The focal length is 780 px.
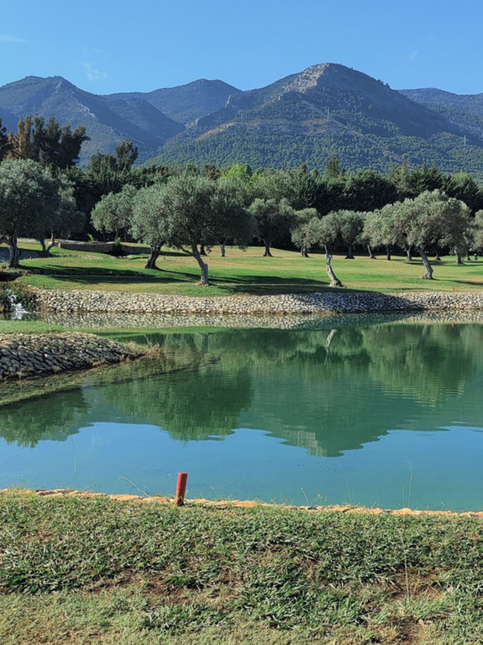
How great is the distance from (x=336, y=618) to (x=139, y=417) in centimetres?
1641

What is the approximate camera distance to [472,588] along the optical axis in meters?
8.36

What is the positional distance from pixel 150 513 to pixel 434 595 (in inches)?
178

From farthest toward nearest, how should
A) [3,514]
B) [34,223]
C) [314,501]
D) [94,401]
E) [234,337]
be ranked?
1. [34,223]
2. [234,337]
3. [94,401]
4. [314,501]
5. [3,514]

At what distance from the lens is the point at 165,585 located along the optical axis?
8.78m

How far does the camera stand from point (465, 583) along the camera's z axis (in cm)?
851

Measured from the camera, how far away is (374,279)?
71265mm

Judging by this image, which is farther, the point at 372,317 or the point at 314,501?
the point at 372,317

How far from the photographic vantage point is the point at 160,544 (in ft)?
32.5

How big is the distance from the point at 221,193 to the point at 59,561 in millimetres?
53566

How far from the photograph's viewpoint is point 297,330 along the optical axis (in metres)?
48.3

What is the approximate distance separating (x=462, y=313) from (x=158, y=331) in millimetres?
24269

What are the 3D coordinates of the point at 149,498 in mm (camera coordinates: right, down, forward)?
(-1475, 2886, 13153)

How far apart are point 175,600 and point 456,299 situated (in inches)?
2150

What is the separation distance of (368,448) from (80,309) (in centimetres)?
3987

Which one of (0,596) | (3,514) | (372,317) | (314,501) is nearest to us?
(0,596)

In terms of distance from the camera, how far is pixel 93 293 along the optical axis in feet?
188

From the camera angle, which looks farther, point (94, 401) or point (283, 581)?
point (94, 401)

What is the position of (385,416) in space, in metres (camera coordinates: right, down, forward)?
(4.31, 2.82, 23.21)

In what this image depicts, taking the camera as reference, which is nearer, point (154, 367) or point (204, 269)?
point (154, 367)

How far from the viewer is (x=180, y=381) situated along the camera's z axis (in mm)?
29856

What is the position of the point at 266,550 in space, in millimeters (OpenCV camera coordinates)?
(325, 2787, 9691)

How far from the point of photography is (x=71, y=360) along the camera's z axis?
109ft
